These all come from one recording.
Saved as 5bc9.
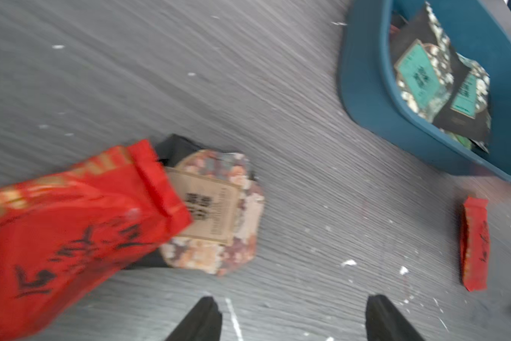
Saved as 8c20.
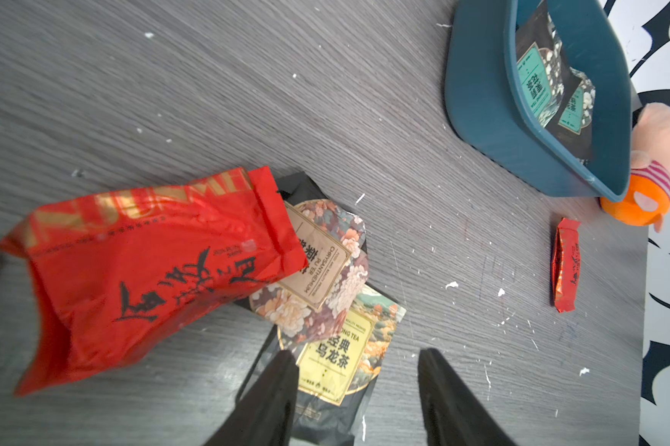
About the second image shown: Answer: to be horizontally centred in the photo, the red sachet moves right.
